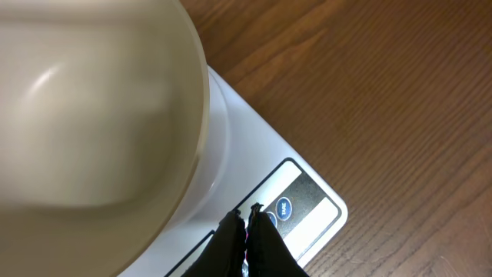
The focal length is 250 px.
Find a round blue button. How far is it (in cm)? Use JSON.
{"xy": [284, 205], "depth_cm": 17.3}
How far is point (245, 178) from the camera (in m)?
0.17
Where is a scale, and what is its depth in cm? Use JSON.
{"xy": [251, 169], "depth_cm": 17.6}
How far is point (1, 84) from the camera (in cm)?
15.4
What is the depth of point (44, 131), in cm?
16.7
